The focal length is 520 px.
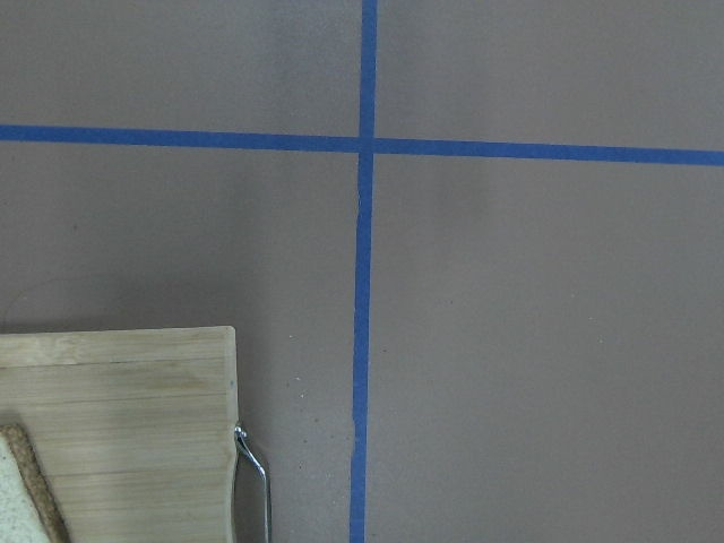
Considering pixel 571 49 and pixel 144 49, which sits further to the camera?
pixel 571 49

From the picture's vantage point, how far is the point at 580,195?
0.371 meters

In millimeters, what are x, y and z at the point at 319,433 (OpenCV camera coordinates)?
(-29, 112, 355)

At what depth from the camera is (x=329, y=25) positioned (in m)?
0.357

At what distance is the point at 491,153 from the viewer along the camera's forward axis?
1.200ft

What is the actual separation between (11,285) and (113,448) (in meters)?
0.125

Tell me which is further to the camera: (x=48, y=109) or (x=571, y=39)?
(x=571, y=39)

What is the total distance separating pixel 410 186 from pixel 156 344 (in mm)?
196

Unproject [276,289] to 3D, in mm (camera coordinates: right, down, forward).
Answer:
(-58, 13, 353)

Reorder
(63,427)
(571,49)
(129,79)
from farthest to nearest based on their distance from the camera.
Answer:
(571,49) > (129,79) > (63,427)

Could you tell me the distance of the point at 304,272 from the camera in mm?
355

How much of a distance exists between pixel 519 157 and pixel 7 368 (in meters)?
0.362

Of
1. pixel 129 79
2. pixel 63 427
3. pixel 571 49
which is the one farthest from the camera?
pixel 571 49

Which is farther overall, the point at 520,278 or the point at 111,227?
the point at 520,278

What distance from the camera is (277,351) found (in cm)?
35.3

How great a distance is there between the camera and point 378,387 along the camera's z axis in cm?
35.9

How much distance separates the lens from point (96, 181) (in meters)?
0.344

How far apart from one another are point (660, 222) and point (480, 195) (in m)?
0.134

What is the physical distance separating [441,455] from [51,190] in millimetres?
316

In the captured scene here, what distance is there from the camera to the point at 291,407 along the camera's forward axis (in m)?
0.354

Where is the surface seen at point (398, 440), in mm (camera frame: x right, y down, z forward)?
(25, 118, 360)

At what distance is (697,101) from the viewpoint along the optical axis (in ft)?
1.243

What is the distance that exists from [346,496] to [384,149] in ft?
0.783
